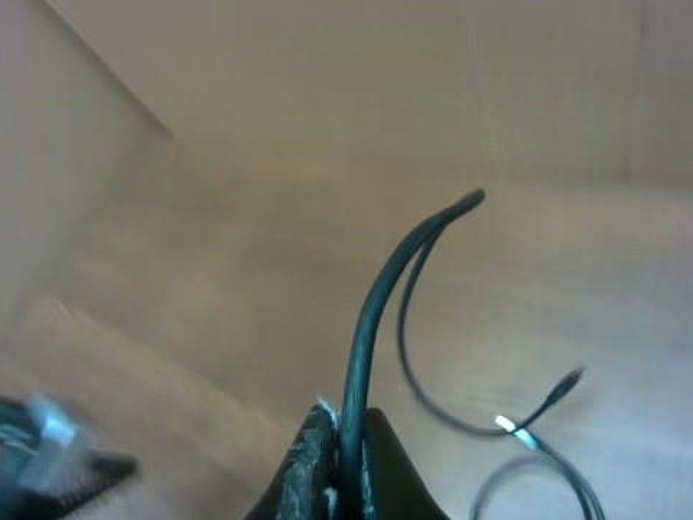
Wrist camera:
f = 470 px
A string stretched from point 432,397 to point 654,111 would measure 337 millimeters.
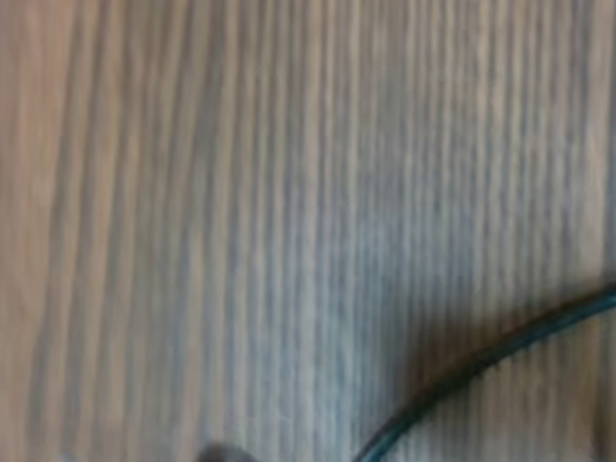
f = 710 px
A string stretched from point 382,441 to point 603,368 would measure 52 millimeters.
